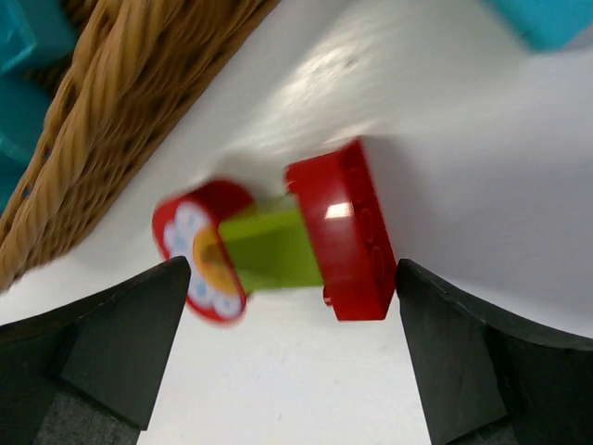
Prompt: If you ran np.fliplr on the photo, which side would the red flower disc appear on, right or left?
Response: Right.

Prompt: If a plate must go to the right of both the red flower disc and the red brick located at (347, 232) in the image, which one must it go beside, the red flower disc or the red brick located at (347, 232)?
Response: The red brick.

